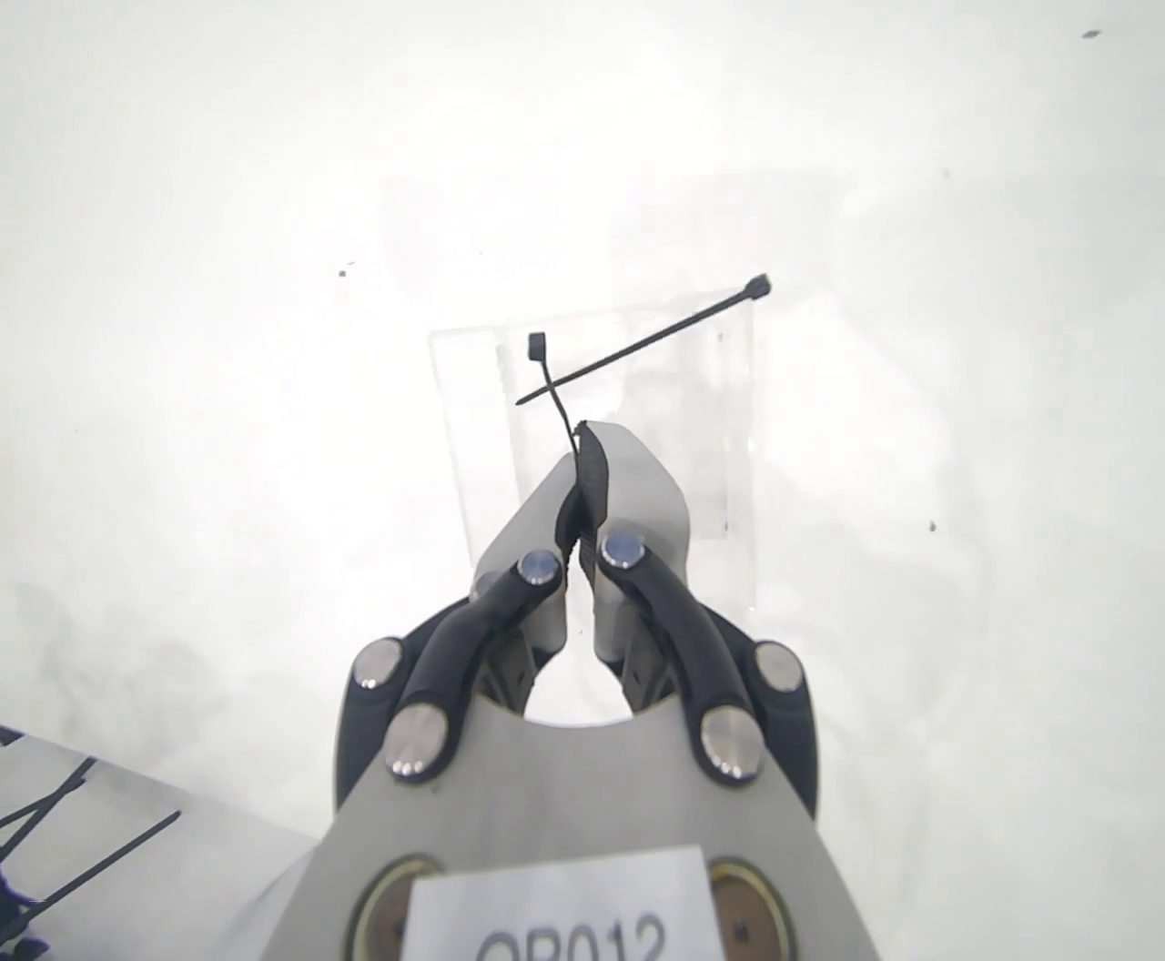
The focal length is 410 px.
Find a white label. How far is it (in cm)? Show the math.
Pixel: (644, 905)
Edges: (410, 903), (712, 903)
Size in the image = 712 - 410 = 302 px
True size ≈ 3.2 cm
Distance from the camera = focal length * true size / size in the image = 410 * 3.2 / 302 = 4.3 cm
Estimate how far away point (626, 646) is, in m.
0.09
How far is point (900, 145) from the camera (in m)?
0.11
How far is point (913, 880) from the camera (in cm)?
18.6
